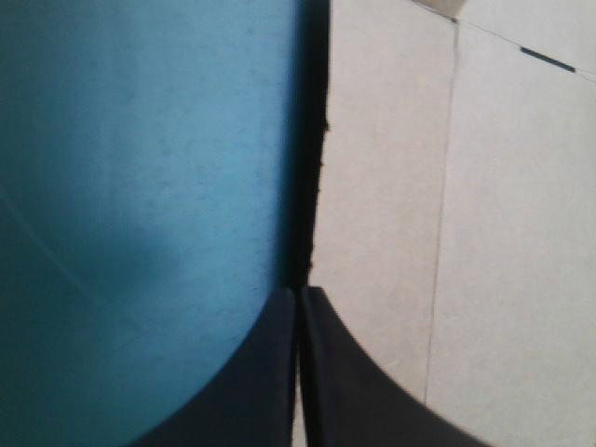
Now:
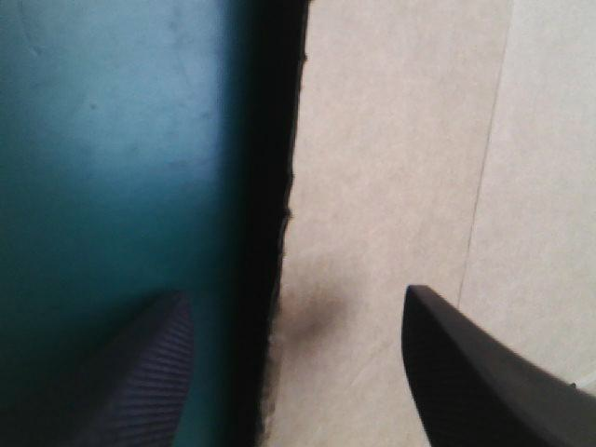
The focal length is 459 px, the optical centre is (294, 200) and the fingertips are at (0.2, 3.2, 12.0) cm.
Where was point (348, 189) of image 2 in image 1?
[345, 257]
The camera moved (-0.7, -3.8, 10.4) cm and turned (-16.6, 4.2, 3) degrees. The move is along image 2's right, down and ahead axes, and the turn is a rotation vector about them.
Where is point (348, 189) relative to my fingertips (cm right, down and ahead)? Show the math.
Match in image 1: (345, 257)
Lens distortion: small
Corrected for the turn = (345, 257) rotated by (16.6, -4.2, -3) degrees = (311, 121)
Shift in y = 121 − 189 = -68 px
Pixels from centre = 121 − 200 = -79 px
Depth = (focal length × move down − pixels from centre × move ahead) / shift = (459 × (-3.8) − (-79) × 10.4) / (-68) = (-1744.2 − (-821.6)) / (-68) = -922.6 / (-68) = 13.6 cm
Right of the camera = (x − centre x) × depth / focal length = (348 − 294) × 13.6 / 459 = 1.6 cm
Down from the camera = (y − centre y) × depth / focal length = (189 − 200) × 13.6 / 459 = -0.3 cm
From the fingertips = (right, down, depth) − fingertips = (1.6, -0.3, 13.6) − (0.2, 3.2, 12.0) = (1.4, -3.5, 1.6) cm
Between the fingers? no
